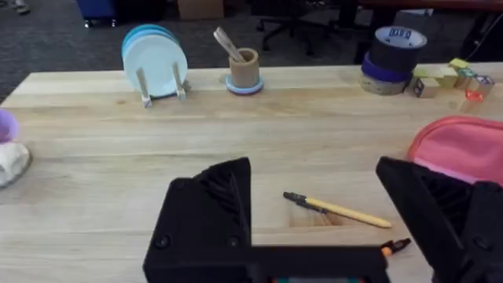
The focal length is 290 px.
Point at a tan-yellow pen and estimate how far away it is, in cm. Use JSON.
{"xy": [338, 210], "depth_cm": 39.2}
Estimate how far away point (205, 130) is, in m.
0.517
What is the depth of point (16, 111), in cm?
56.3
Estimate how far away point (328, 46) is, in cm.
260.0
